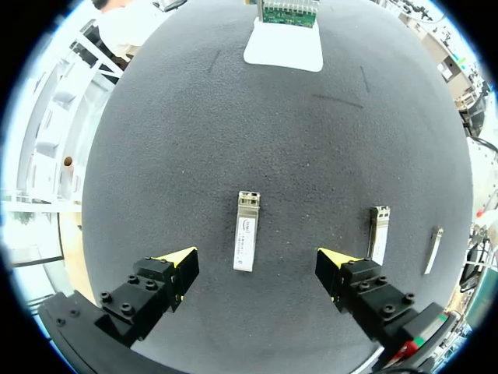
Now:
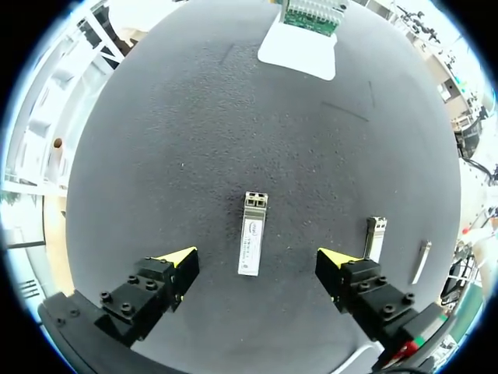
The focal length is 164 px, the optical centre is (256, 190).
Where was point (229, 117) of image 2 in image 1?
[222, 122]
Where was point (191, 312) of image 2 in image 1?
[200, 310]
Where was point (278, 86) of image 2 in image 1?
[266, 86]
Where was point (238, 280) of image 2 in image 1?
[241, 278]
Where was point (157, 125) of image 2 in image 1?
[157, 137]
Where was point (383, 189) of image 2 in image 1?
[384, 177]
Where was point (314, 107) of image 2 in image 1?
[304, 101]
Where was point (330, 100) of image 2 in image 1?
[320, 92]
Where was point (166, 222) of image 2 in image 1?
[172, 226]
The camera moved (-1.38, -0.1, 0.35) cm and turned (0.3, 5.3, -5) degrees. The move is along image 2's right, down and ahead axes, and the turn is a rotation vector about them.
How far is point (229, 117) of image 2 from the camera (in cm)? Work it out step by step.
Same point in image 1: (222, 122)
Lens distortion: too large to triangulate
Depth ≈ 11.7 cm
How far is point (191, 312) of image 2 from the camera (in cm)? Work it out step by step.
Same point in image 1: (200, 310)
Lens distortion: too large to triangulate
Depth ≈ 10.0 cm
